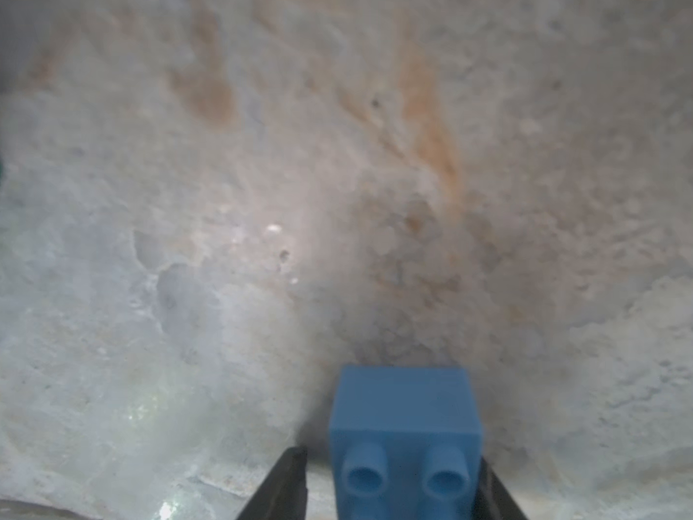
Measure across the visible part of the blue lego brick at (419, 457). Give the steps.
Real size ≈ 3.2 cm
Edges: (331, 457), (480, 457)
Size in pixels = 480 - 331 = 149 px
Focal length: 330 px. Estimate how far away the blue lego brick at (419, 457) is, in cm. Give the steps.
Distance = focal length × real size / size in pixels = 330 × 3.2 / 149 = 7.1 cm
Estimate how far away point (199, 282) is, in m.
0.078
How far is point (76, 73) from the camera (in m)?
0.062
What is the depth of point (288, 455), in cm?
8.9
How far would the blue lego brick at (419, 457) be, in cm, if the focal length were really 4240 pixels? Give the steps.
Distance = focal length × real size / size in pixels = 4240 × 3.2 / 149 = 91.1 cm
